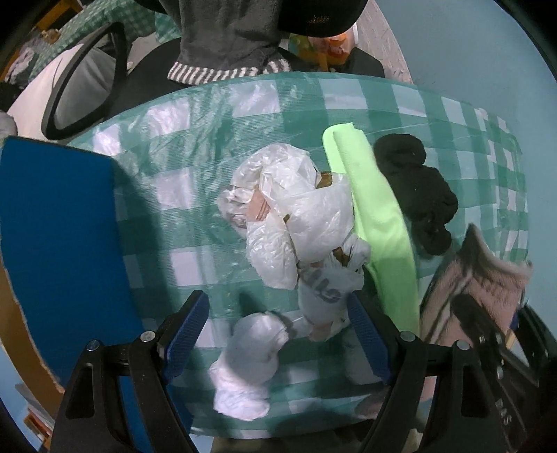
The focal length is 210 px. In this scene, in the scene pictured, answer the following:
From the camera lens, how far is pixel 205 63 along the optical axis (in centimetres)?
30.6

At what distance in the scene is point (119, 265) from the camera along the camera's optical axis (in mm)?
142

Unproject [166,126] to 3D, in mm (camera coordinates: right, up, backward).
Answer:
(-87, 84, -135)

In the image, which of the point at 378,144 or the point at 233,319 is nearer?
the point at 378,144

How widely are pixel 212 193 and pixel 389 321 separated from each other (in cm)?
13.5

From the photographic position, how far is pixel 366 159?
135 millimetres

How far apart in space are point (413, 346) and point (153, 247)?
0.582ft

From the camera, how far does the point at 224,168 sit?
143mm

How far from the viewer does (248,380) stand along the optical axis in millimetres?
121

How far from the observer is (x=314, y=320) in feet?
0.409

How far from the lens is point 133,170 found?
0.454 feet

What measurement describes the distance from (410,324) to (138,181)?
0.248 m

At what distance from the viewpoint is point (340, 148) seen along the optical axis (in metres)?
0.139

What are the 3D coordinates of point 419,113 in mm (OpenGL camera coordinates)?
(132, 113, -141)

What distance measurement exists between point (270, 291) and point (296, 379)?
0.334 ft

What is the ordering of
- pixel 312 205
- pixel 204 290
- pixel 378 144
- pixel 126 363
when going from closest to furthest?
pixel 126 363, pixel 312 205, pixel 378 144, pixel 204 290

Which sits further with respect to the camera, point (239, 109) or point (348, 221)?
point (239, 109)
